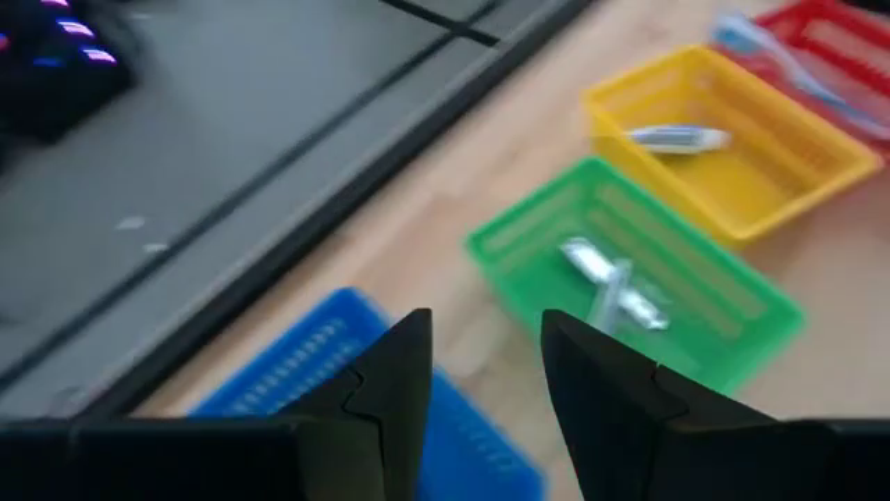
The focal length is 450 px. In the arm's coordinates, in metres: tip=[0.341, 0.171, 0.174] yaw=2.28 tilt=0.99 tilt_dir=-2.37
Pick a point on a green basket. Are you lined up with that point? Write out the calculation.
Green basket: at (638, 281)
Where the gripper would land if lowered vertically: (497, 461)
Gap right in the image ≈ 0.101 m
Gap up in the image ≈ 0.115 m
Image right, in the arm's axes = (cos(yaw), sin(yaw)) = (cos(2.28), sin(2.28)) = (-0.651, 0.759)
Image up, in the arm's axes = (-sin(yaw), cos(yaw)) = (-0.759, -0.651)
Move = gap right × image right + gap up × image up = 0.101 × (-0.651, 0.759) + 0.115 × (-0.759, -0.651) = (-0.153, 0.002) m
Target = tip + move = (0.341, 0.171) + (-0.153, 0.002) = (0.188, 0.173) m
Length of the move = √((-0.153)² + 0.002²) = 0.153 m
Lined up (within 0.02 m)? 0.153 ≥ 0.02, so no
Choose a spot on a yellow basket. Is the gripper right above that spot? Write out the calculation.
Yellow basket: at (751, 174)
Where the gripper would land if lowered vertically: (497, 461)
Gap right in the image ≈ 0.205 m
Gap up in the image ≈ 0.200 m
Image right, in the arm's axes = (cos(yaw), sin(yaw)) = (cos(2.28), sin(2.28)) = (-0.651, 0.759)
Image up, in the arm's axes = (-sin(yaw), cos(yaw)) = (-0.759, -0.651)
Move = gap right × image right + gap up × image up = 0.205 × (-0.651, 0.759) + 0.200 × (-0.759, -0.651) = (-0.285, 0.025) m
Target = tip + move = (0.341, 0.171) + (-0.285, 0.025) = (0.056, 0.196) m
Length of the move = √((-0.285)² + 0.025²) = 0.286 m
Lined up (within 0.02 m)? 0.286 ≥ 0.02, so no
